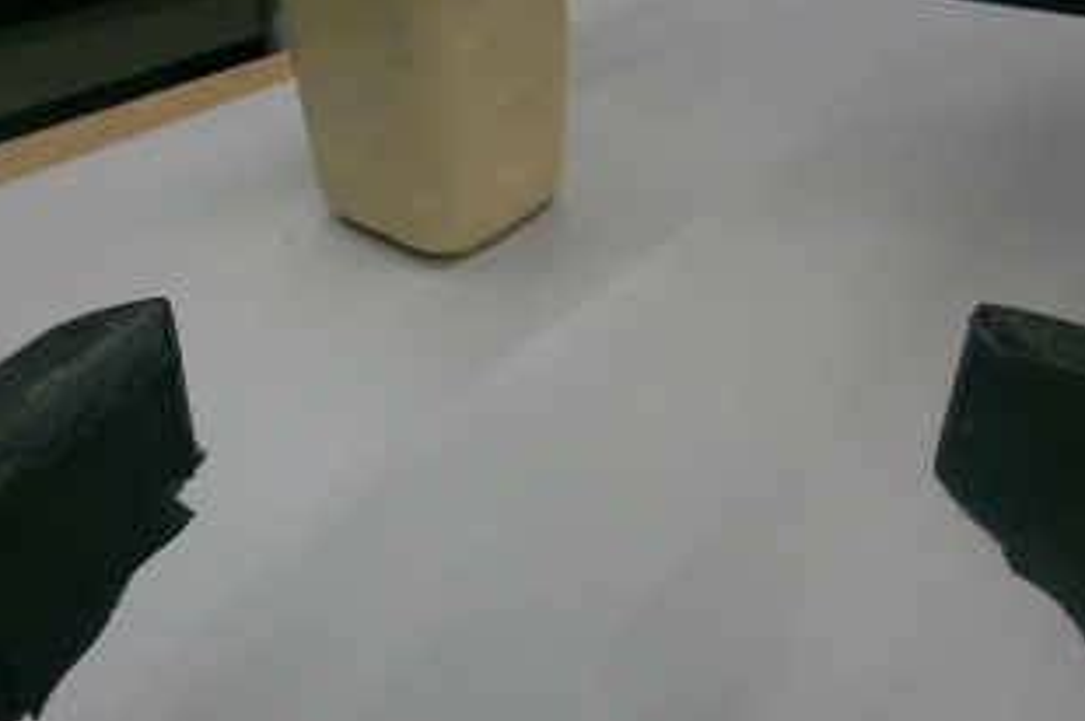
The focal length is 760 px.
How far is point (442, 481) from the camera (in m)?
0.207
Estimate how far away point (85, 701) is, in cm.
16.1
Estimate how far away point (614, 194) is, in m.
0.331
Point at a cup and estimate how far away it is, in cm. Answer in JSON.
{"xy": [428, 85], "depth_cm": 23.9}
